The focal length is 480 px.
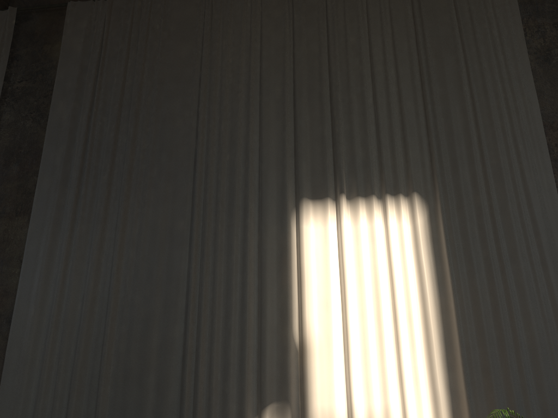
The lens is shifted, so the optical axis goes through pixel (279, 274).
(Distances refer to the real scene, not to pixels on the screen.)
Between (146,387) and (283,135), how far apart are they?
13.7ft

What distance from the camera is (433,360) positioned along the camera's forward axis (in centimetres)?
604

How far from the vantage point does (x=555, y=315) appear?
20.0 feet

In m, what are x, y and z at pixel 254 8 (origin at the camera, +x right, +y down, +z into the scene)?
(-0.42, -4.55, 8.21)

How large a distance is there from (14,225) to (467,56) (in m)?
7.53

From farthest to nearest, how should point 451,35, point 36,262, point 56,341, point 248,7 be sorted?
point 248,7 > point 451,35 > point 36,262 > point 56,341

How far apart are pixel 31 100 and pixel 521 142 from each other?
26.2ft

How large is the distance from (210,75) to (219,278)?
350 cm

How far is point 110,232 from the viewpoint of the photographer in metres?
7.16

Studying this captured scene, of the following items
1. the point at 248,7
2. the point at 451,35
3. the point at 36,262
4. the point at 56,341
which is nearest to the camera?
the point at 56,341

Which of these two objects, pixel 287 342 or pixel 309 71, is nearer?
pixel 287 342

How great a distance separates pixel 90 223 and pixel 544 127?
273 inches

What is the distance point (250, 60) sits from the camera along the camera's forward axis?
308 inches

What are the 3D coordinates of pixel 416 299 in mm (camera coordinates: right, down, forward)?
(1829, 345, 6366)

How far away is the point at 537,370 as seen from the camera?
592 cm

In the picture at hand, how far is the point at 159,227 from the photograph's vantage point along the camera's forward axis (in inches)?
277

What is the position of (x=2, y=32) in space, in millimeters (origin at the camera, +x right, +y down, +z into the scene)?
(-4978, -4339, 8620)

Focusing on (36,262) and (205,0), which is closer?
(36,262)

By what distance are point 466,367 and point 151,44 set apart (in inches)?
282

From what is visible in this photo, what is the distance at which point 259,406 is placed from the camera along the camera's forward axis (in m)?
6.17

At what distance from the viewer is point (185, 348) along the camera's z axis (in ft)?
21.2

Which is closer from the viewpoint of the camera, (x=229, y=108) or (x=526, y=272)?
(x=526, y=272)

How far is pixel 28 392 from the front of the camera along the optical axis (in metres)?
6.52
